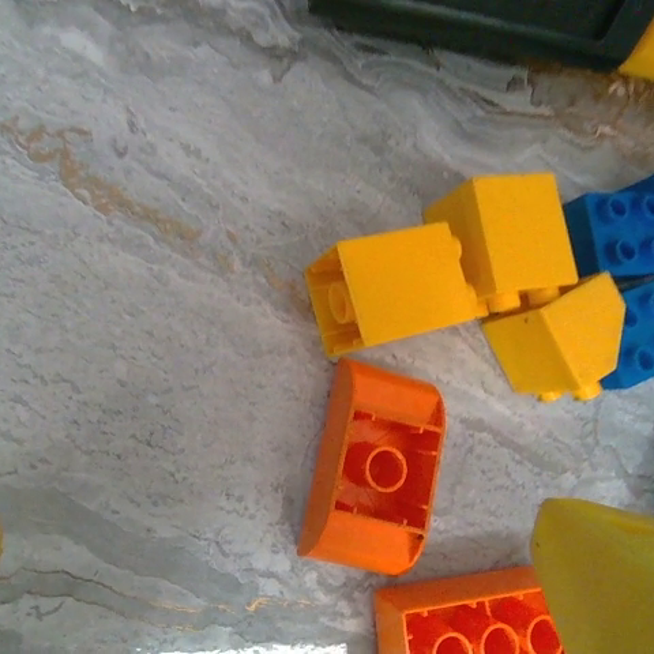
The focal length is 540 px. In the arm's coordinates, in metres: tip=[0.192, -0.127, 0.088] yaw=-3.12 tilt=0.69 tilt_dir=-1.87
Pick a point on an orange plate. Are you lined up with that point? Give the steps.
Orange plate: at (374, 487)
Spot straight below the gripper: (203, 488)
Gap right in the picture ≈ 0.047 m
Gap up in the picture ≈ 0.001 m
Picture right, in the arm's axes = (cos(yaw), sin(yaw)) = (cos(-3.12), sin(-3.12)) = (-1.000, -0.022)
Picture up, in the arm's axes = (-sin(yaw), cos(yaw)) = (0.022, -1.000)
Move = gap right × picture right + gap up × picture up = 0.047 × (-1.000, -0.022) + 0.001 × (0.022, -1.000) = (-0.047, -0.002) m
Goal = tip + move = (0.192, -0.127) + (-0.047, -0.002) = (0.145, -0.129) m
Distance to move = √((-0.047)² + (-0.002)²) = 0.047 m
Lined up (within 0.02 m)? 0.047 ≥ 0.02, so no
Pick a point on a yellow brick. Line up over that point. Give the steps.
Yellow brick: at (506, 218)
Spot straight below the gripper: (203, 488)
Gap right in the picture ≈ 0.090 m
Gap up in the picture ≈ 0.083 m
Picture right, in the arm's axes = (cos(yaw), sin(yaw)) = (cos(-3.12), sin(-3.12)) = (-1.000, -0.022)
Picture up, in the arm's axes = (-sin(yaw), cos(yaw)) = (0.022, -1.000)
Move = gap right × picture right + gap up × picture up = 0.090 × (-1.000, -0.022) + 0.083 × (0.022, -1.000) = (-0.088, -0.085) m
Goal = tip + move = (0.192, -0.127) + (-0.088, -0.085) = (0.104, -0.212) m
Distance to move = √((-0.088)² + (-0.085)²) = 0.122 m
Already lined up (within 0.02 m)? 0.122 ≥ 0.02, so no
